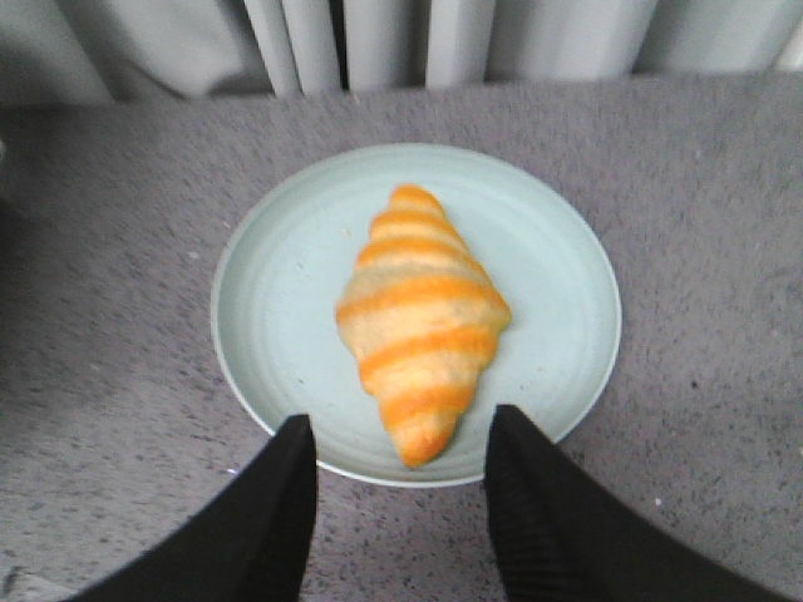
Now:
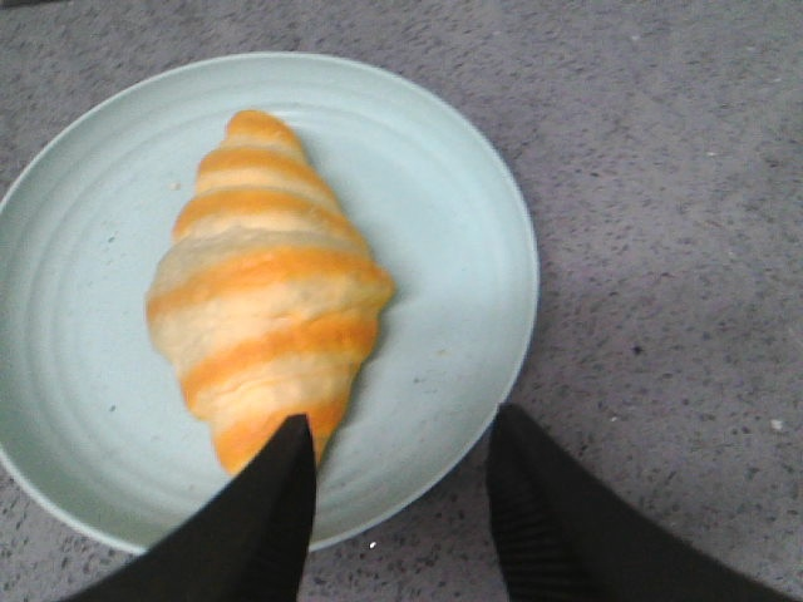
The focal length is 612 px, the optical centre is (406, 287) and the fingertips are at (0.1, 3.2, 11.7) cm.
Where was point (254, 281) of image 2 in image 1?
[423, 297]
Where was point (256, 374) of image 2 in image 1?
[420, 361]
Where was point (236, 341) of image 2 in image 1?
[408, 337]
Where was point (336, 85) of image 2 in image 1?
[469, 171]
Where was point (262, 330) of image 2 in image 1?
[426, 331]
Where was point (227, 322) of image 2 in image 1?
[403, 323]
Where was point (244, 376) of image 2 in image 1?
[411, 362]
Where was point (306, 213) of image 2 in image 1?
[457, 257]
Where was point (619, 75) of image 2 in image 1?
[684, 181]
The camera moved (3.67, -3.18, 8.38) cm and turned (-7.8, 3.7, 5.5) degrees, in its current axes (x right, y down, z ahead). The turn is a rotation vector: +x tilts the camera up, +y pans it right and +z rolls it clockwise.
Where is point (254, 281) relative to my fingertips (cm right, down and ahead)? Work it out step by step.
Same point in image 1: (423, 297)
Lens distortion: small
Without the rotation = (423, 297) rotated by (7.8, -3.7, -5.5) degrees = (380, 214)
Parallax in x = 380 - 254 = 126 px
Pixels from centre = 380 - 406 = -26 px
Depth = (focal length * move right - pixels from centre * move ahead) / parallax = (612 * 3.67 - (-26) * 8.38) / 126 = (2246.04 - (-217.88)) / 126 = 2463.92 / 126 = 19.6 cm
Right of the camera = (x - centre x) * depth / focal length = (254 - 406) * 19.6 / 612 = -4.9 cm
Down from the camera = (y - centre y) * depth / focal length = (281 - 287) * 19.6 / 612 = -0.2 cm
Offset = (right, down, depth) - fingertips = (-4.9, -0.2, 19.6) - (0.1, 3.2, 11.7) = (-5.0, -3.4, 7.9) cm
Would closing now pinch that exact spot? no
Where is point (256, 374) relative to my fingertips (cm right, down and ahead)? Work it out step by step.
Same point in image 1: (420, 361)
Lens distortion: small
Without the rotation = (420, 361) rotated by (7.8, -3.7, -5.5) degrees = (384, 278)
Parallax in x = 384 - 256 = 128 px
Pixels from centre = 384 - 406 = -22 px
Depth = (focal length * move right - pixels from centre * move ahead) / parallax = (612 * 3.67 - (-22) * 8.38) / 128 = (2246.04 - (-184.36)) / 128 = 2430.4 / 128 = 19.0 cm
Right of the camera = (x - centre x) * depth / focal length = (256 - 406) * 19.0 / 612 = -4.7 cm
Down from the camera = (y - centre y) * depth / focal length = (374 - 287) * 19.0 / 612 = 2.7 cm
Offset = (right, down, depth) - fingertips = (-4.7, 2.7, 19.0) - (0.1, 3.2, 11.7) = (-4.8, -0.5, 7.3) cm
Would closing now pinch that exact spot? no
